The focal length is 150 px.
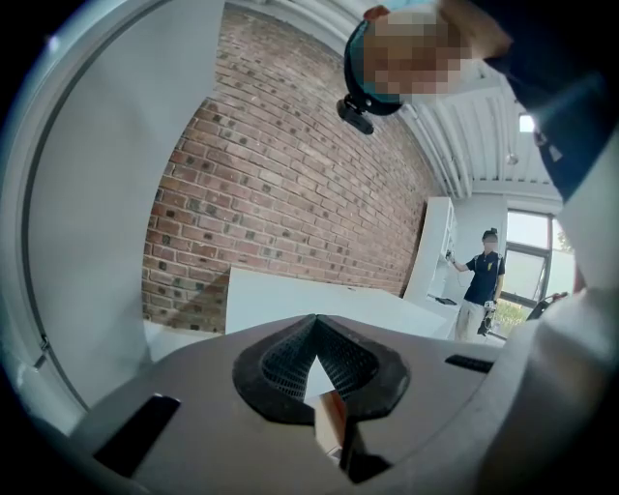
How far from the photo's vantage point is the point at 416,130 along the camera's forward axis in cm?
119.4

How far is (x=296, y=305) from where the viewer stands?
1.587ft

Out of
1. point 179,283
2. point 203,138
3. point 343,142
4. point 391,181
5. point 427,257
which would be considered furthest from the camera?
point 427,257

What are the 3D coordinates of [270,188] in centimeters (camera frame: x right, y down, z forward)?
(-20.0, -27.9, 65.2)

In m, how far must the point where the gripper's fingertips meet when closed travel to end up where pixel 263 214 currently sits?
0.63

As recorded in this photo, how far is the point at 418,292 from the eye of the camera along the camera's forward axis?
4.437 feet

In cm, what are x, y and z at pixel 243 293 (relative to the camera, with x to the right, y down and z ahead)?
(-22.3, 15.1, 43.4)

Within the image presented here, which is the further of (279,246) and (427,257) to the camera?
(427,257)

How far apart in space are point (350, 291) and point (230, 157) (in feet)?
3.17

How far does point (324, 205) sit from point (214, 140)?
64.0 cm

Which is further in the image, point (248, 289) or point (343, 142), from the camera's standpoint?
point (343, 142)

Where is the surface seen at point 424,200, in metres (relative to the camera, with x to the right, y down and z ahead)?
(1.361, -0.565, 1.487)

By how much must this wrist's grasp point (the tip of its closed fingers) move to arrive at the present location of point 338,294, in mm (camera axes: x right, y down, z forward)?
(135, 205, 651)

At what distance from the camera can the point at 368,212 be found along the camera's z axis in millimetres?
1003

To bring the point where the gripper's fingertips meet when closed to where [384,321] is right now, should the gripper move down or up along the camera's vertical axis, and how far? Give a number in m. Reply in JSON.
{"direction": "down", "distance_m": 0.262}

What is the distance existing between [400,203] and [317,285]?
3.585 feet

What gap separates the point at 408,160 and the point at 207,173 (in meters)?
1.69

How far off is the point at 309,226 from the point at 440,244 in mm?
1453

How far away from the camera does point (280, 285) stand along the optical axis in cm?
62.5

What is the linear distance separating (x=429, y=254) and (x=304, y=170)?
1.53 m

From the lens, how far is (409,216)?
1.34 meters

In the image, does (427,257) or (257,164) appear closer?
(257,164)

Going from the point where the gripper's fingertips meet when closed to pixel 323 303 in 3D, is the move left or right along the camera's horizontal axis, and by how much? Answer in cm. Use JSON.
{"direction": "right", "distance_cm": 3.7}

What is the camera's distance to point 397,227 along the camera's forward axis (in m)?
1.24

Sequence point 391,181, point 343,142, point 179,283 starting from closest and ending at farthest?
point 179,283
point 343,142
point 391,181

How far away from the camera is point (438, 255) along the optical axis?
1.26 meters

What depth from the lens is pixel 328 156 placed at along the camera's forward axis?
0.77 metres
